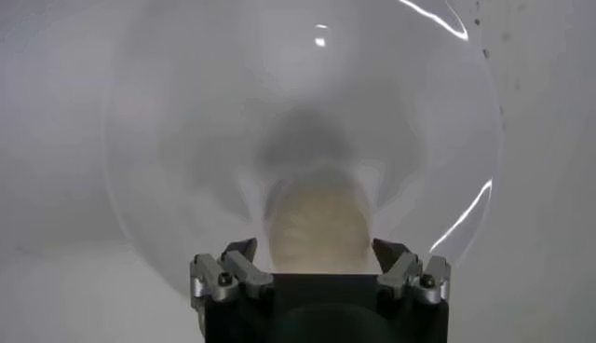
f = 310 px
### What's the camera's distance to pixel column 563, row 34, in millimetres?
That's 297 mm.

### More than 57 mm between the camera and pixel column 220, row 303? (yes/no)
yes

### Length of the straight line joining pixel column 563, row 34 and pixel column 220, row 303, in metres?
About 0.387 m.

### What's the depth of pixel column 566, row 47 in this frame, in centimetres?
Estimated at 29.7 cm.

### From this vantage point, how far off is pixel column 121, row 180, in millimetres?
About 245 mm.

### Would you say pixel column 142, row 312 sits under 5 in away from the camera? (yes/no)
no

